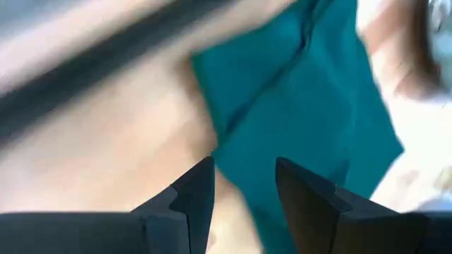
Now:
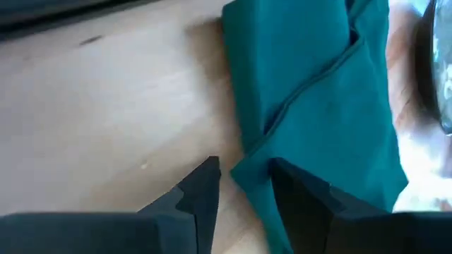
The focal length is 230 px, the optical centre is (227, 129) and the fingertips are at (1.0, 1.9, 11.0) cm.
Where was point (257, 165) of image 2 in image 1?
[230, 151]
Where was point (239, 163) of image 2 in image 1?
[215, 149]
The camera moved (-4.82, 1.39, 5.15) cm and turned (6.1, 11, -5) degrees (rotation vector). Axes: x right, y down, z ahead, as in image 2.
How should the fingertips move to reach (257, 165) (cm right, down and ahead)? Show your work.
In image 1: (230, 151)
Lens distortion: small
Corrected for the turn = (230, 151) rotated by (-6.1, -11, 5) degrees = (182, 175)
Disparity in x = 182 - 257 = -75 px
Pixels from centre = 182 - 227 = -45 px
Depth = (focal length * move right - pixels from centre * move ahead) / disparity = (230 * (-4.82) - (-45) * 5.15) / (-75) = (-1108.6 - (-231.75)) / (-75) = -876.85 / (-75) = 11.7 cm
Right of the camera = (x - centre x) * depth / focal length = (257 - 227) * 11.7 / 230 = 1.5 cm
Down from the camera = (y - centre y) * depth / focal length = (165 - 129) * 11.7 / 230 = 1.8 cm
From the fingertips = (right, down, depth) - fingertips = (1.5, 1.8, 11.7) - (1.0, 1.9, 11.0) = (0.5, -0.1, 0.7) cm
If I closed now, would that point be between the fingertips? maybe
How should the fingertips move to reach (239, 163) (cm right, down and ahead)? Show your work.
In image 1: (215, 149)
Lens distortion: small
Corrected for the turn = (215, 149) rotated by (-6.1, -11, 5) degrees = (166, 172)
Disparity in x = 166 - 239 = -73 px
Pixels from centre = 166 - 227 = -61 px
Depth = (focal length * move right - pixels from centre * move ahead) / disparity = (230 * (-4.82) - (-61) * 5.15) / (-73) = (-1108.6 - (-314.15)) / (-73) = -794.45 / (-73) = 10.9 cm
Right of the camera = (x - centre x) * depth / focal length = (239 - 227) * 10.9 / 230 = 0.6 cm
Down from the camera = (y - centre y) * depth / focal length = (163 - 129) * 10.9 / 230 = 1.6 cm
From the fingertips = (right, down, depth) - fingertips = (0.6, 1.6, 10.9) - (1.0, 1.9, 11.0) = (-0.4, -0.3, -0.1) cm
If I closed now, would that point be between the fingertips? yes
